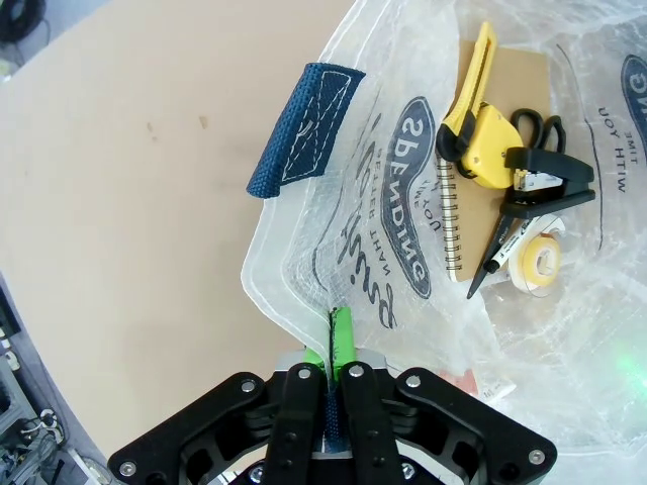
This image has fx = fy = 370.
Q1. Work out how far the tape roll near (536, 258) is from the notebook near (526, 91). Use a full sentence.
A1. Measured in 3D, the distance from the tape roll near (536, 258) to the notebook near (526, 91) is 14.4 cm.

Q2. In this picture, how far from the camera is the tape roll near (536, 258)? Use a full sentence.
A2. The distance between the lens and the tape roll near (536, 258) is 27.7 cm.

Q3. Quick one: point (61, 16) nearer the lens than the yellow knife near (469, 99)?
A3. no

Q4. Checking: how far is the notebook near (526, 91) from my camera right now? Use a full sentence.
A4. The picture puts the notebook near (526, 91) at a depth of 26.0 cm.

Q5. What's the distance from my viewpoint to point (474, 234)? Tell me briefly.
A5. The distance from the camera to point (474, 234) is 26.7 cm.

Q6. Give me the depth of point (445, 393). Tell me briefly.
A6. The camera sees point (445, 393) at a depth of 9.7 cm.

Q7. What's the camera's distance to point (255, 423)? Tell me briefly.
A7. Point (255, 423) is at a depth of 10.0 cm.

